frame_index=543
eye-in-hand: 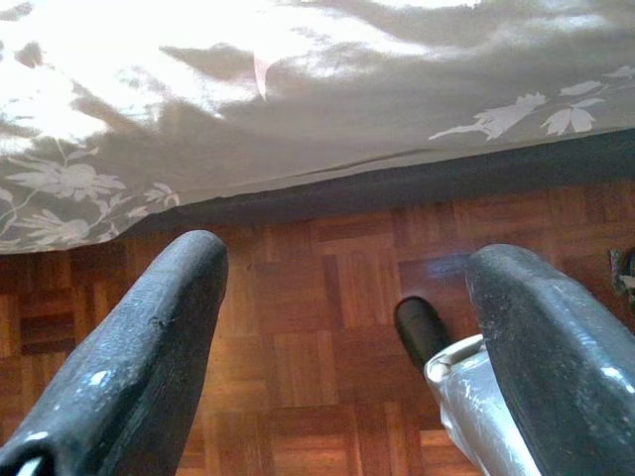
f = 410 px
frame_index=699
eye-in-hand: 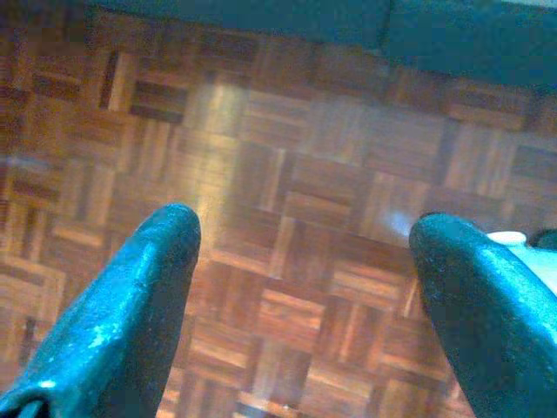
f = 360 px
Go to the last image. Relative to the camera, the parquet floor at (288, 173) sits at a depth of 70.1 cm.
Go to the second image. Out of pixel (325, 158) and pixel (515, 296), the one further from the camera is pixel (325, 158).
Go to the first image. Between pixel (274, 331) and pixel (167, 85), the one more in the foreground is pixel (167, 85).
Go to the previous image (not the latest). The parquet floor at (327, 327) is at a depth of 70.1 cm.
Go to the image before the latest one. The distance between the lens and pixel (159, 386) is 6.0 cm.
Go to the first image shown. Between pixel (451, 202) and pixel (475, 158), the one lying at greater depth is pixel (451, 202).
